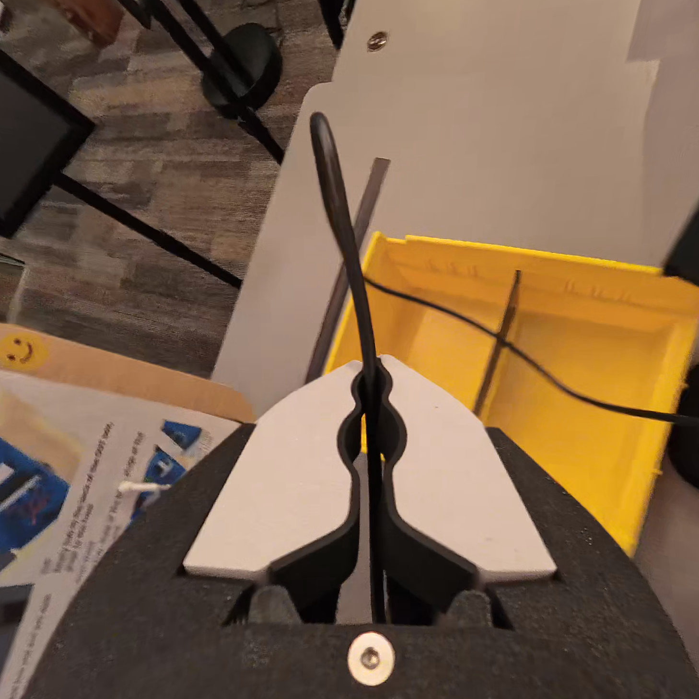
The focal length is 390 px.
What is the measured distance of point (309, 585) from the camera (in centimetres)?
6.6

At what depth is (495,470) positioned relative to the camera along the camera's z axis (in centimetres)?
7.9

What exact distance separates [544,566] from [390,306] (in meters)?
0.404

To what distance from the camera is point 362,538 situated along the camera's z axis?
0.427 meters

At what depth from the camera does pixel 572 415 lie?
0.367 metres

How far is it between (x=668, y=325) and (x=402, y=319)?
263 mm

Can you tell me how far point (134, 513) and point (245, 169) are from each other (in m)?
1.686

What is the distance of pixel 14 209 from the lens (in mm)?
706

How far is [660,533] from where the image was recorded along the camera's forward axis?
0.313 metres

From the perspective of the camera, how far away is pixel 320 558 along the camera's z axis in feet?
0.212

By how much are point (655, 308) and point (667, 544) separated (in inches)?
8.25

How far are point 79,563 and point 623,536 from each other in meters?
0.426

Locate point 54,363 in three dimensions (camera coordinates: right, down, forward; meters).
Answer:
(-0.198, 0.012, 0.277)

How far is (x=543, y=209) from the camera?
1.443 feet

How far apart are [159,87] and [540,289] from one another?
2432 millimetres

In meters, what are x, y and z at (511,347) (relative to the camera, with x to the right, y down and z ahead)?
(0.172, 0.001, 0.398)

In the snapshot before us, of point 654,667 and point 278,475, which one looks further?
point 278,475

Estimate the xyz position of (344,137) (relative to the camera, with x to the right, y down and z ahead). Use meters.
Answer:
(-0.004, -0.300, 0.593)

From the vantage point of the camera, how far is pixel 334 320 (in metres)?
0.520
